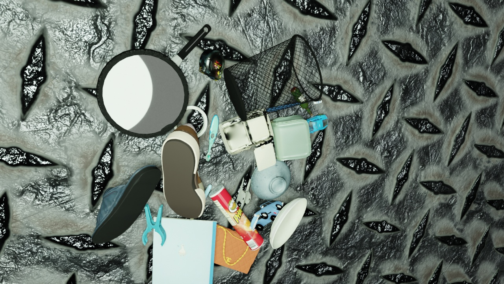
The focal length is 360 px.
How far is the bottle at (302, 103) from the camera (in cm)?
108.1
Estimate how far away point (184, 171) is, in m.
0.921
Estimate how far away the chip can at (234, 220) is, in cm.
106.5
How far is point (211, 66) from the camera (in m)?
0.917
